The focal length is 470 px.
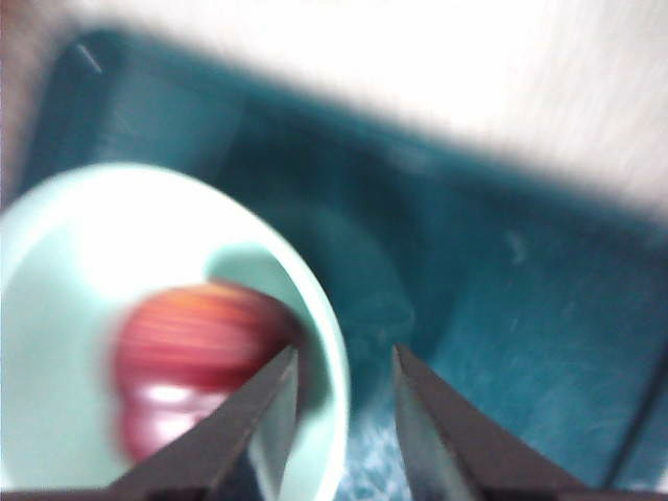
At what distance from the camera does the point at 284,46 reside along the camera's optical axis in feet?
0.613

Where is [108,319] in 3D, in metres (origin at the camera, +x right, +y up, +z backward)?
(-0.086, -0.026, -0.174)

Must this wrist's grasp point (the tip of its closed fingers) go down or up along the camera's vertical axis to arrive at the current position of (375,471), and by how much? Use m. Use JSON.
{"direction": "down", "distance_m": 0.055}

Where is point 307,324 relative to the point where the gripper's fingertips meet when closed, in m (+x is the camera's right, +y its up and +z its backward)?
(-0.013, 0.004, -0.037)

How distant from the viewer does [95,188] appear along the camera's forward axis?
16.3cm

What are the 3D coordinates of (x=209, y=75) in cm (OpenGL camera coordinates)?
(-5.4, 7.0, -19.0)

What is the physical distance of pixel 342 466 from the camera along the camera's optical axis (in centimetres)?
18.2

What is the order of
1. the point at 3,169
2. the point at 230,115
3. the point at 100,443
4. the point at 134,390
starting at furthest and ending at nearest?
the point at 3,169 → the point at 230,115 → the point at 100,443 → the point at 134,390

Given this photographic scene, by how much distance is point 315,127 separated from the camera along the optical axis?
0.180m

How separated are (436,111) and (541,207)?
0.051m

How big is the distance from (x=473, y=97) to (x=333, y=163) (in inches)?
2.21

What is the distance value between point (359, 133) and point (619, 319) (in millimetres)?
111

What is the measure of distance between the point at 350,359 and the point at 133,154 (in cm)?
12.7

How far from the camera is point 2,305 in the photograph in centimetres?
15.1

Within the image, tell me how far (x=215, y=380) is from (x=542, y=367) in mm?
109

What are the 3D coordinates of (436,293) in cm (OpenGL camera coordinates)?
(3.5, -1.6, -17.2)

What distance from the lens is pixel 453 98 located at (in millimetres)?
172

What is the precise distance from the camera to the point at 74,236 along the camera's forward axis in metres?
0.161

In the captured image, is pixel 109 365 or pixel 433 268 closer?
pixel 109 365

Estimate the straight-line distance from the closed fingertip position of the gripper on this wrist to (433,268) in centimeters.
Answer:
6.3

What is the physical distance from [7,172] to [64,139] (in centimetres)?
3.6

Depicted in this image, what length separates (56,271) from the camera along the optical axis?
161 mm

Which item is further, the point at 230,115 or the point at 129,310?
the point at 230,115

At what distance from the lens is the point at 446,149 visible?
0.170 m

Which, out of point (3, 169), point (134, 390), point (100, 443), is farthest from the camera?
point (3, 169)

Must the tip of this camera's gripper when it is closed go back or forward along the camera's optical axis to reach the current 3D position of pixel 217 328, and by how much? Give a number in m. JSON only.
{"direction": "forward", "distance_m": 0.022}

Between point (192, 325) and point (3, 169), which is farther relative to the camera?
point (3, 169)
